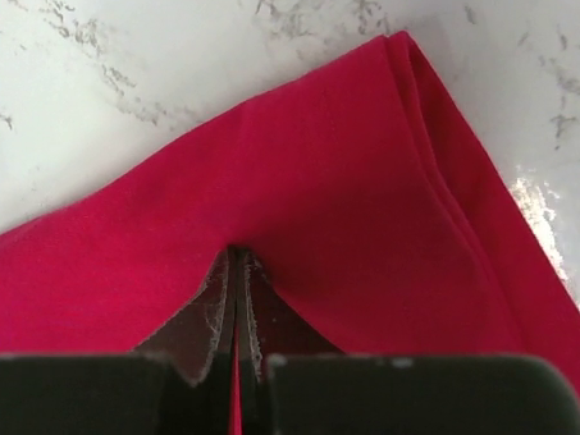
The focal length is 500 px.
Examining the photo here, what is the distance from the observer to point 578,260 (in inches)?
5.00

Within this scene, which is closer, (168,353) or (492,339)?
(168,353)

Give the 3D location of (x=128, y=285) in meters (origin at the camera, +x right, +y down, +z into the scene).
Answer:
(-0.054, 0.023, 0.165)

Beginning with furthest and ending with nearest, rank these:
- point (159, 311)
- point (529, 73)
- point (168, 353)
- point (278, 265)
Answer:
point (159, 311)
point (278, 265)
point (529, 73)
point (168, 353)

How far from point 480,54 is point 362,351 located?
83mm

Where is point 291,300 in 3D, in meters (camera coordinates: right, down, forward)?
(0.000, 0.024, 0.147)

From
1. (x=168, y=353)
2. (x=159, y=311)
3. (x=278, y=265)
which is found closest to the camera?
(x=168, y=353)

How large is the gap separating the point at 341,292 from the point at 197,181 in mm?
52

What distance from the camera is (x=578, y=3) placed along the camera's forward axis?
11.5 centimetres

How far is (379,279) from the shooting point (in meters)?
0.137

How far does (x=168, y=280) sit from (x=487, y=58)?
0.112 metres

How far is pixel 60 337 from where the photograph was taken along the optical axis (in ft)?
0.592

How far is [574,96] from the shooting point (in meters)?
0.120

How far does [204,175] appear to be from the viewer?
145 millimetres

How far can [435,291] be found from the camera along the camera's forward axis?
132 millimetres

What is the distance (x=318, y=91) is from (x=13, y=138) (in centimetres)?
11.6

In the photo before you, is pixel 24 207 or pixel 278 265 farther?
pixel 24 207

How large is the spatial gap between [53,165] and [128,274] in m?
0.048

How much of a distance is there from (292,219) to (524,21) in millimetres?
74

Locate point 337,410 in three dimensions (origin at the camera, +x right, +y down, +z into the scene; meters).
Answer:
(0.003, 0.012, 0.033)

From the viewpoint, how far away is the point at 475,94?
0.412 feet

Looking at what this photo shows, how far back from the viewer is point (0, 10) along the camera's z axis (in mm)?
162

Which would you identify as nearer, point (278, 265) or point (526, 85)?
point (526, 85)
